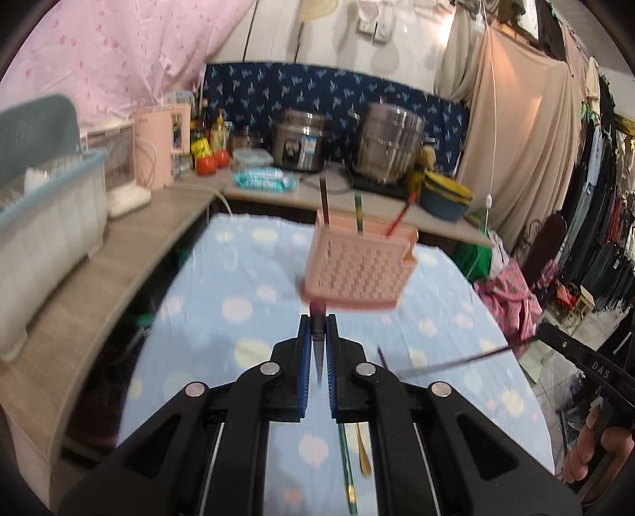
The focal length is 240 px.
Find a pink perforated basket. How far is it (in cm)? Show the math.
Pixel: (364, 271)
Edges: (352, 308), (369, 217)
Span in pixels = sqrt((369 - 352)**2 + (308 - 217)**2) = 93 px
True span ~ 16.0 cm
Distance from the camera = focal length * true span / span in pixels = 240 * 16.0 / 93 = 41.3 cm
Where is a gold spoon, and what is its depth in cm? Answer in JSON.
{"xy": [364, 463], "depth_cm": 20.5}
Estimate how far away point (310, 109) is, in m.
1.07
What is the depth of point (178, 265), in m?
0.44
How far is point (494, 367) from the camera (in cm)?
34.6
